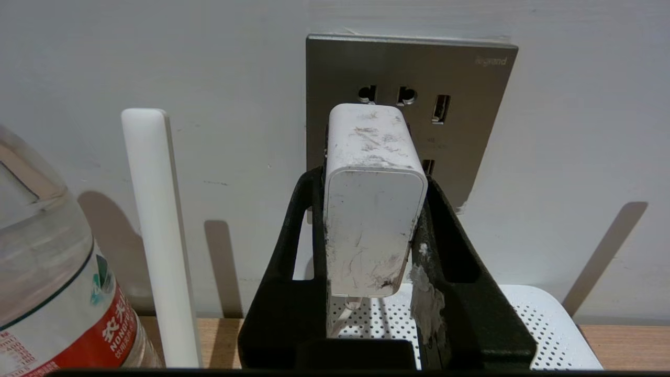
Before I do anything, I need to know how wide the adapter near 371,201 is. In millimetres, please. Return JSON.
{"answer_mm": 29}
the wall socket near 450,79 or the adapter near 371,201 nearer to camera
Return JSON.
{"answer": "adapter"}
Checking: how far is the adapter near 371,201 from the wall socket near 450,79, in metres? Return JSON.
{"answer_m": 0.086}
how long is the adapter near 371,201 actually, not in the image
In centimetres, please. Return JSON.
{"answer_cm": 7.1}
